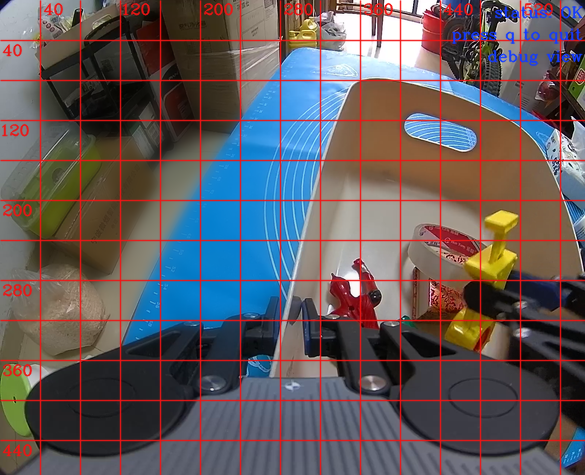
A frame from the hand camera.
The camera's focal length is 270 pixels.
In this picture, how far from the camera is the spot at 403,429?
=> 4.2 centimetres
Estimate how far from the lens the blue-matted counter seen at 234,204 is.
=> 28.6 centimetres
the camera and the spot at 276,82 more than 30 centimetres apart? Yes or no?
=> yes
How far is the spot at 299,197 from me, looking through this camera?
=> 28.8 centimetres
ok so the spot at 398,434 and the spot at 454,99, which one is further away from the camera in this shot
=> the spot at 454,99
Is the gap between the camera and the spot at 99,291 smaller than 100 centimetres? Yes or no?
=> yes
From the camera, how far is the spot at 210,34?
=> 64.0 centimetres
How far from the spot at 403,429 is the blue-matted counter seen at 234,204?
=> 27.0 centimetres
